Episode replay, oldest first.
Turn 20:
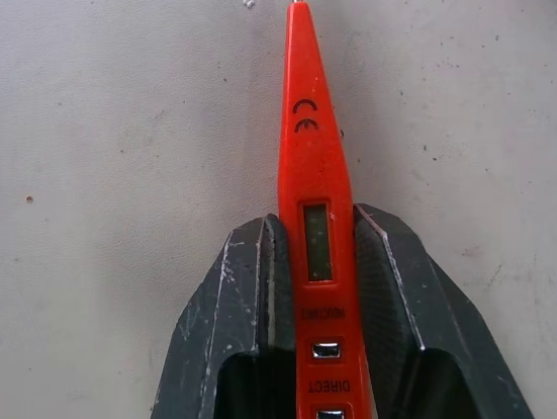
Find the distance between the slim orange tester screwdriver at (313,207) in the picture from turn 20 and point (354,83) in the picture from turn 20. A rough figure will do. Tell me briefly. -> Estimated: 35 mm.
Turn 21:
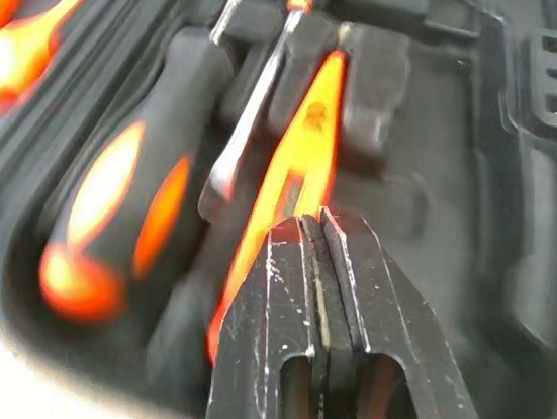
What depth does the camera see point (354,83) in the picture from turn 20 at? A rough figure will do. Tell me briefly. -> It's roughly 102 mm from the lens.
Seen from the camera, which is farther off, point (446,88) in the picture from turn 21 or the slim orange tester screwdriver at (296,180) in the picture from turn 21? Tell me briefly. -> Point (446,88) in the picture from turn 21 is the farther one.
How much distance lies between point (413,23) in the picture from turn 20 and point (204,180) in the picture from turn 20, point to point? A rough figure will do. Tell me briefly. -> roughly 69 mm
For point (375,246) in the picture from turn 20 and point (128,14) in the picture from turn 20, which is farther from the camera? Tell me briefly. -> I'd go with point (128,14) in the picture from turn 20.
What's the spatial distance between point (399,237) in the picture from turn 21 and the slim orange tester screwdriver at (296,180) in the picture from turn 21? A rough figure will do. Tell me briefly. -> About 38 mm, straight-line.
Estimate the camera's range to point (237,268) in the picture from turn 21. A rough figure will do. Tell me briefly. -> The depth is 97 mm.
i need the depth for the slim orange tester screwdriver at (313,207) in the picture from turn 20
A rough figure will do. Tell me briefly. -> Its depth is about 93 mm.
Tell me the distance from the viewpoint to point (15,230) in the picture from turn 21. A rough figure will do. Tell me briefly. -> I'd estimate 93 mm.
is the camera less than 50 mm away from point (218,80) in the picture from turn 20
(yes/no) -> no
